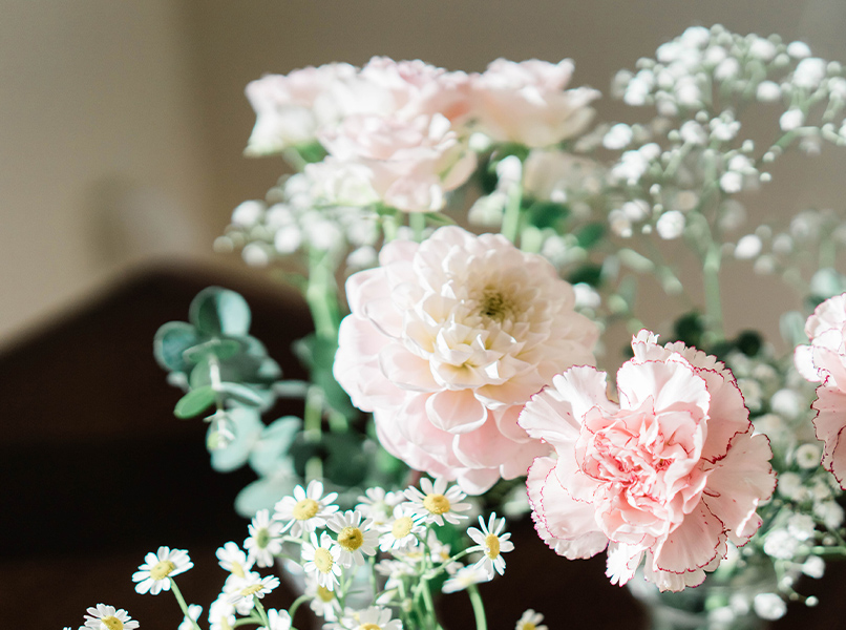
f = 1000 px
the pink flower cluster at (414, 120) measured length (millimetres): 136
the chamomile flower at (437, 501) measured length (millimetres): 21
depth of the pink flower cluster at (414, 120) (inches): 15.5
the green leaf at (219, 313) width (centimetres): 2.5
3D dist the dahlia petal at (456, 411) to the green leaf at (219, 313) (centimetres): 12.9
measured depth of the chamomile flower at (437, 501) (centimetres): 32.0
